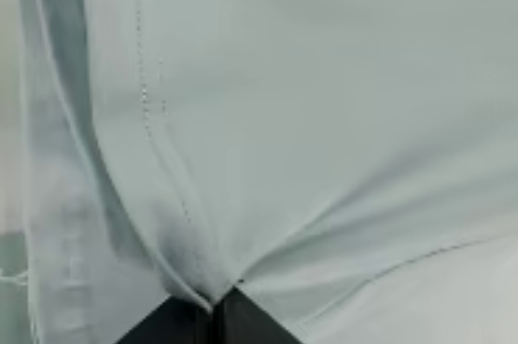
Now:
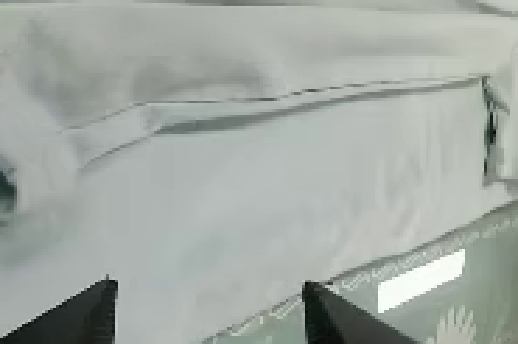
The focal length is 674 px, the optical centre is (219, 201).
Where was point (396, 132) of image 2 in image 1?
out of view
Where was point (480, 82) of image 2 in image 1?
out of view
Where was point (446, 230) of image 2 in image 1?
out of view
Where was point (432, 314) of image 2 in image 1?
out of view
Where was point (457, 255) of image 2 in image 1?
out of view
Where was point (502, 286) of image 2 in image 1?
out of view
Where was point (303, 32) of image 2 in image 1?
out of view
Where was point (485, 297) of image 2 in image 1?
out of view
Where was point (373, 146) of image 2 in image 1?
out of view
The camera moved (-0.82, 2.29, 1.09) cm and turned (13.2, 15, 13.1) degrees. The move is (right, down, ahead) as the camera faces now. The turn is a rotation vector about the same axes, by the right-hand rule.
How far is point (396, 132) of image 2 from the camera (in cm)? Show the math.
In image 1: out of view, so can't triangulate
Depth ~ 41.3 cm
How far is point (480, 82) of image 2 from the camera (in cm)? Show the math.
In image 1: out of view, so can't triangulate
Depth ~ 49.4 cm
